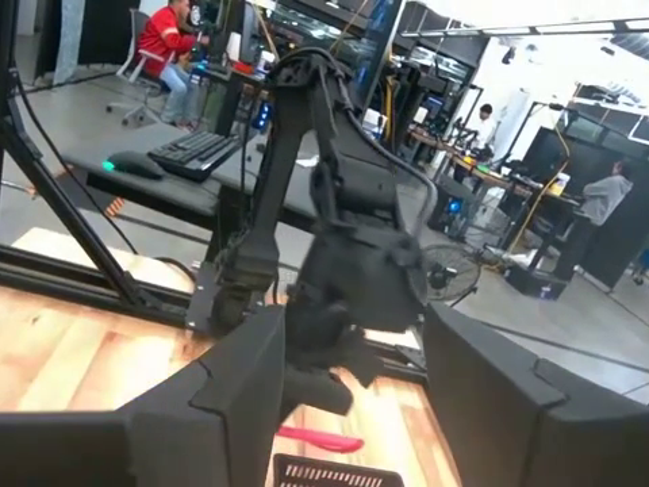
Depth of the surface at (422, 144) from the viewer?
5.89 meters, roughly.
What's the depth of the surface at (295, 342) in this frame?
Estimated at 0.38 meters.
What's the extra depth of the surface at (527, 131) beyond the surface at (142, 223)?
Roughly 2.57 meters farther from the camera.
Could you work out the distance between the surface at (69, 27) and the surface at (422, 144)?
I get 4.34 meters.
please estimate depth for the surface at (463, 48)
Roughly 5.34 meters from the viewpoint.
Distance of the surface at (69, 27) from the lens?
4.54 meters, roughly.
Taking depth into account, what's the distance between the surface at (527, 131) and the surface at (295, 342)?
That's roughly 5.58 meters.
